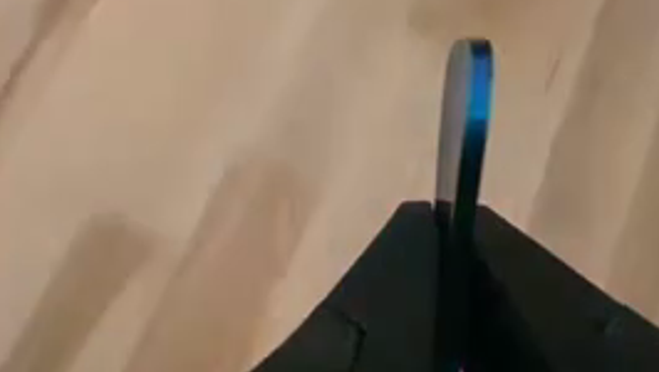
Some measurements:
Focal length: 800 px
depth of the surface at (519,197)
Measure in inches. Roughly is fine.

15

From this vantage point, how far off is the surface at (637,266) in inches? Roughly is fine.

15

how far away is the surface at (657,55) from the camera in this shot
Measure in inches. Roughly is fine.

15

